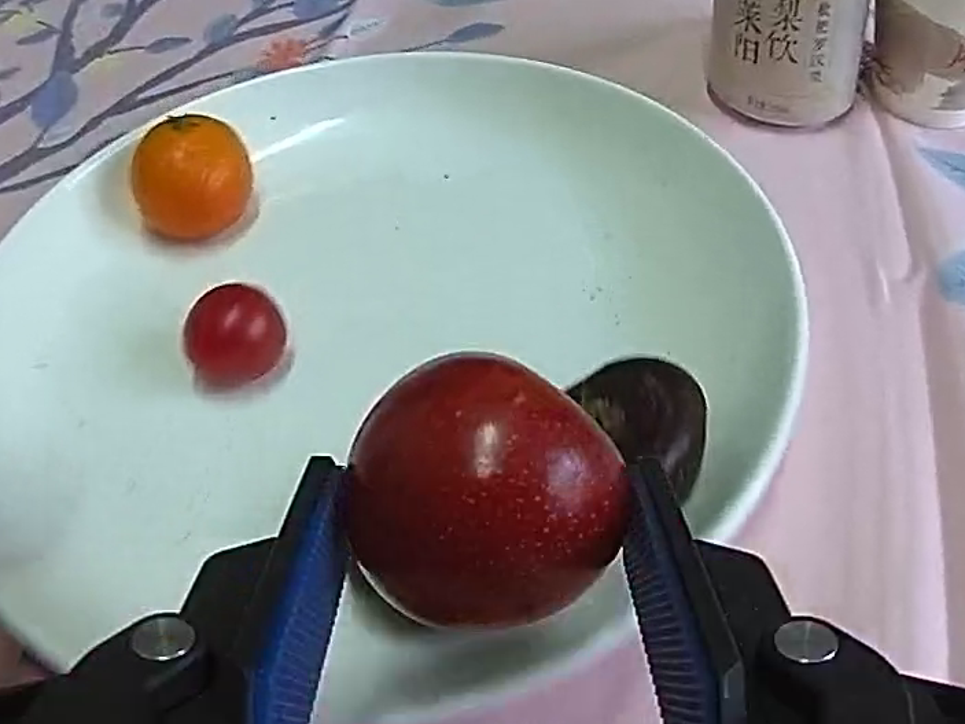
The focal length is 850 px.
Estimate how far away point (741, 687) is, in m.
0.071
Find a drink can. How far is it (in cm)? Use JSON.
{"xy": [789, 4], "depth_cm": 29.4}
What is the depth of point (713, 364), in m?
0.226
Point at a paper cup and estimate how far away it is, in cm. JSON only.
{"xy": [947, 11], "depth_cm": 28.5}
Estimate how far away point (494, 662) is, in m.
0.156
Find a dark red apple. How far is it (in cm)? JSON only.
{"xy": [487, 492], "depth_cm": 10.7}
